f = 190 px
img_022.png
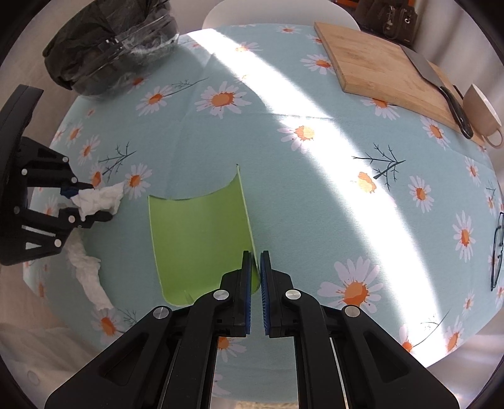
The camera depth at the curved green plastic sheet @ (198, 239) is 15.1 cm.
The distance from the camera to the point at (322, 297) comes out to 13.2 cm.
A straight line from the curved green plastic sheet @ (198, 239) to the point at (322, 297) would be 10.9 cm long.
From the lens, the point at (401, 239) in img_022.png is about 13.6 cm away.
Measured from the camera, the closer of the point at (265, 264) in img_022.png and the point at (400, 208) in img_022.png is the point at (265, 264) in img_022.png.
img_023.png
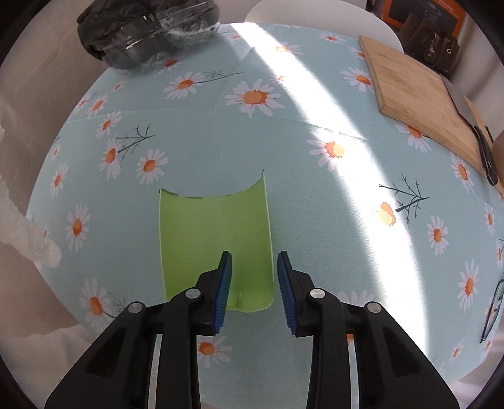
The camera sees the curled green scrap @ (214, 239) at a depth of 14.4 cm.
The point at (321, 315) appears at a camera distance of 6.5 cm.
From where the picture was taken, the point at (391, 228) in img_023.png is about 13.5 cm away.
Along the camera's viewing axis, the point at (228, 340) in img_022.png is 12.8 cm out.
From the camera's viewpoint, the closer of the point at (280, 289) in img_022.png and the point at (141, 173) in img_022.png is the point at (280, 289) in img_022.png.
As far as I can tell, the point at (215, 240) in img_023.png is 14.4 cm from the camera.
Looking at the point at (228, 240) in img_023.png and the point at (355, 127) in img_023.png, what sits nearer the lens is the point at (228, 240) in img_023.png.
